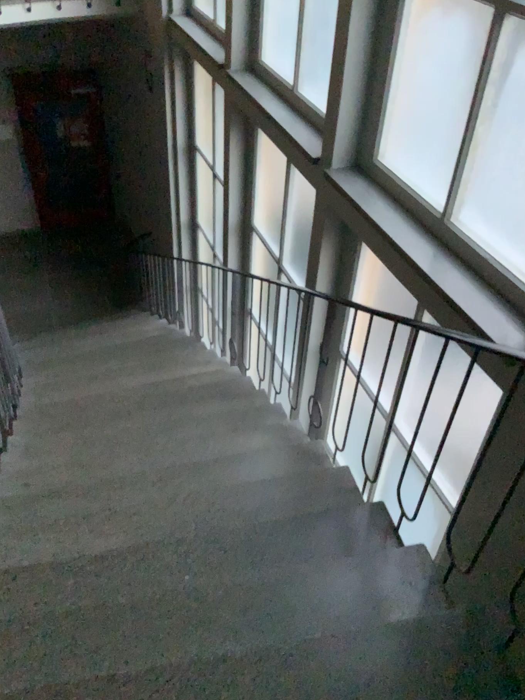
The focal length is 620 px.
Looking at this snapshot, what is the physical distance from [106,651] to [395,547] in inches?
40.5

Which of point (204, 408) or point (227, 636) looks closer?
point (227, 636)

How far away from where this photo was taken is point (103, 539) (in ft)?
7.77

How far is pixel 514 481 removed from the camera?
2.21m

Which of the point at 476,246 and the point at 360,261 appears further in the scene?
the point at 360,261

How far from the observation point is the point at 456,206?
8.17 ft

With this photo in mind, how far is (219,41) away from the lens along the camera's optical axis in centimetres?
447

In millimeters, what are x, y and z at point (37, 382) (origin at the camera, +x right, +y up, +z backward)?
(-1699, -247, -4672)

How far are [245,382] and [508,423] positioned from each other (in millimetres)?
2501

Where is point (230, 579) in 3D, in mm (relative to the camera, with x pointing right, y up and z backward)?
(-104, -751, -2034)

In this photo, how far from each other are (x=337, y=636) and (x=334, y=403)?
1419 millimetres

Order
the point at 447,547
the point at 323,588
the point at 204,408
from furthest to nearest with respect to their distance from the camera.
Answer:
the point at 204,408
the point at 447,547
the point at 323,588

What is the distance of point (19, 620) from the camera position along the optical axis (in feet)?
6.30

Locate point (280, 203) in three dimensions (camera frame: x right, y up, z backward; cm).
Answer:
(12, 99, -418)

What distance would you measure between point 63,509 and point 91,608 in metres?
0.79

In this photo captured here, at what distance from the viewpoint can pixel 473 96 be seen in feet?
7.37

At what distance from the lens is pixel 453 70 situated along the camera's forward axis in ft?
7.65

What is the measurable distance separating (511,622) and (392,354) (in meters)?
1.31

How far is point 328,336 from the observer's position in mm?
3588

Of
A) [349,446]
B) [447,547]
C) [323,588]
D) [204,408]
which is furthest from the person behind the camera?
[204,408]

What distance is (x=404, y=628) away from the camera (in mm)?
1733

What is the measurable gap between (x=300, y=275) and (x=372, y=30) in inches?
54.0

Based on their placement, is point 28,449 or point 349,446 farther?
point 28,449
